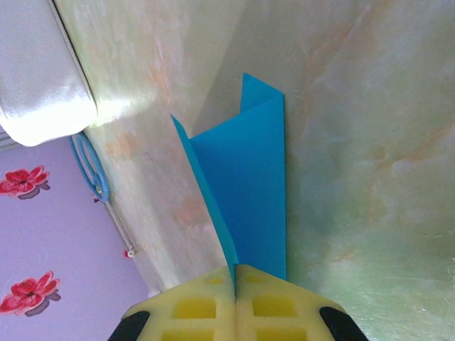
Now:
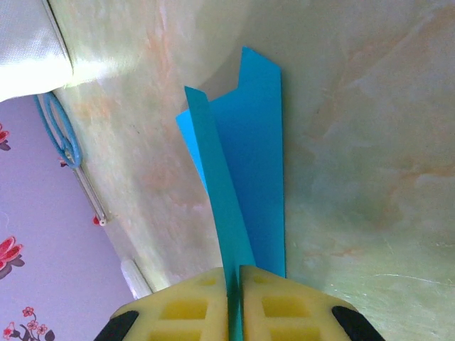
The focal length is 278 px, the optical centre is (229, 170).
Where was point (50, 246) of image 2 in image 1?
[84, 280]
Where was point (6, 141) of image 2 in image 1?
[47, 181]
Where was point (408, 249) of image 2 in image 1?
[399, 245]
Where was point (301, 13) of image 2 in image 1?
[264, 24]
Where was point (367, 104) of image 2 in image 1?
[332, 98]
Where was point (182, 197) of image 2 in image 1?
[193, 219]
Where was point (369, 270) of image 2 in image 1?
[368, 274]
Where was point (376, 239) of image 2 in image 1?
[367, 238]
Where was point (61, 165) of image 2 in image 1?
[94, 201]
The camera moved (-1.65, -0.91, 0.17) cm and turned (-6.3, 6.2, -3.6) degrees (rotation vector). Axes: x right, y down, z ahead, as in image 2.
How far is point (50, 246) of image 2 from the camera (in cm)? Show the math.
Match in image 1: (84, 280)
Lens distortion: small
With the camera's turn undone = (84, 280) rotated by (6.3, -6.2, 3.6) degrees = (43, 242)
Disparity in x = 43 − 50 = -7 px, too small to triangulate
Estimated depth ≈ 65.2 cm
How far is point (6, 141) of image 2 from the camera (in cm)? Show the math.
Match in image 1: (47, 181)
Lens distortion: small
With the camera's turn undone = (47, 181) rotated by (6.3, -6.2, 3.6) degrees = (0, 137)
Disparity in x = 0 − 6 = -6 px, too small to triangulate
Estimated depth ≈ 66.0 cm
